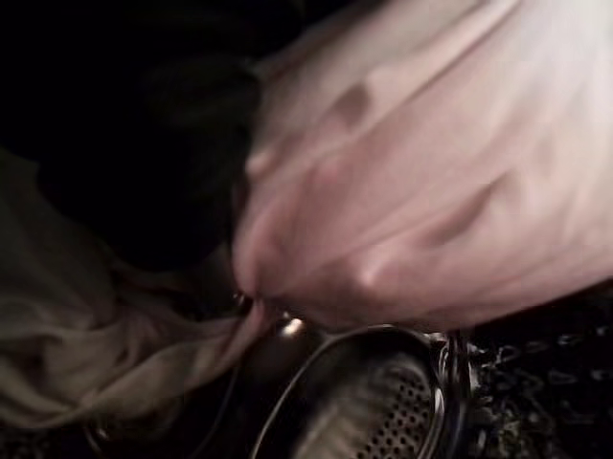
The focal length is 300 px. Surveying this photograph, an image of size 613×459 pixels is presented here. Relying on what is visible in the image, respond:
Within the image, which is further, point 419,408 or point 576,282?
point 419,408

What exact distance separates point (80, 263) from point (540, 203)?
12.9cm

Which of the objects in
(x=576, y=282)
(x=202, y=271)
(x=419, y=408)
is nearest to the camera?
(x=202, y=271)

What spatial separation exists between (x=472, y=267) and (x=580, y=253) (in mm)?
40

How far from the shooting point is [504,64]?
0.259 feet

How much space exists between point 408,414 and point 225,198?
1.669ft

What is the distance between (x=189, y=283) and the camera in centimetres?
8.0

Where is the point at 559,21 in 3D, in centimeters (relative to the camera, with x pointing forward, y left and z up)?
(7.8, -7.1, 5.9)

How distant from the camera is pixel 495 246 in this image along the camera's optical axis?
3.64 inches

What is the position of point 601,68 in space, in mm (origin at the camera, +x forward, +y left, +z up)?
(82, -87, 49)

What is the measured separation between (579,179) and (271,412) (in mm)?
328

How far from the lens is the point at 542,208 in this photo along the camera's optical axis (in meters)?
0.090

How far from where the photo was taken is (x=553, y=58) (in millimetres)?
80

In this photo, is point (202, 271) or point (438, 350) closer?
point (202, 271)

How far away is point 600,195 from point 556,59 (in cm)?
4.4

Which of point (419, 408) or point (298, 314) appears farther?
point (419, 408)

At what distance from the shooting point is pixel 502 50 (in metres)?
0.079

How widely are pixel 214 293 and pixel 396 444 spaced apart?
0.487 m

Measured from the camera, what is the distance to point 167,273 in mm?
79

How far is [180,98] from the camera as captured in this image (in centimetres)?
5.2

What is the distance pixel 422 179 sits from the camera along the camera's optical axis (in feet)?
0.276

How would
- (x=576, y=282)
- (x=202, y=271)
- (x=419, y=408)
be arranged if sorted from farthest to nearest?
1. (x=419, y=408)
2. (x=576, y=282)
3. (x=202, y=271)

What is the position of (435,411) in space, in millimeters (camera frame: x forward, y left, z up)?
(462, -218, -256)
